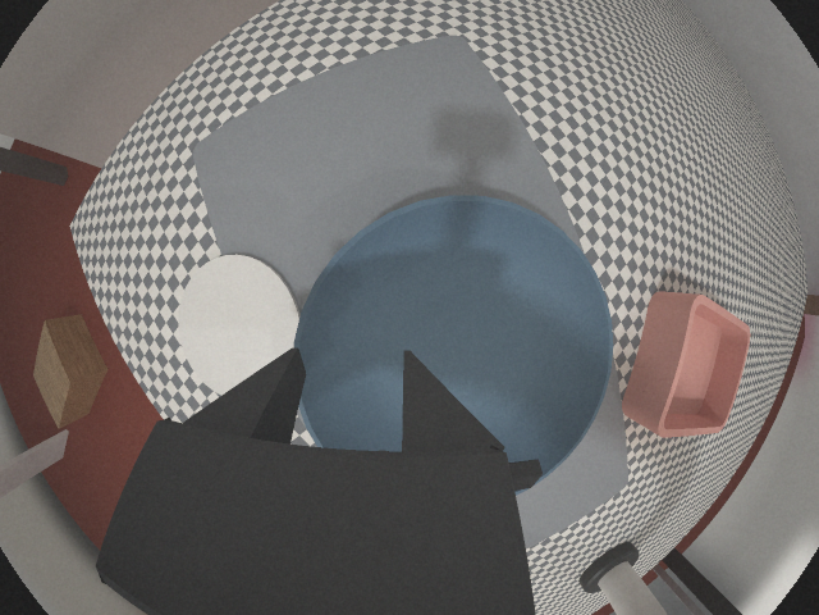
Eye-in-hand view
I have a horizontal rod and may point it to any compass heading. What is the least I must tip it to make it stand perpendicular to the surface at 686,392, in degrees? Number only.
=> 90
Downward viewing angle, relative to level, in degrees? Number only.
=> 84
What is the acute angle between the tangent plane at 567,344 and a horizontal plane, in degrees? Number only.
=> 39
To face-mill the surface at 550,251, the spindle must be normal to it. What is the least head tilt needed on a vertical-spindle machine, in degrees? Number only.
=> 51
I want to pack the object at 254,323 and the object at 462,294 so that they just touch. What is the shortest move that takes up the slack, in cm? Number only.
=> 2.6
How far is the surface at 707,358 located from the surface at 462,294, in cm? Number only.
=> 28.8
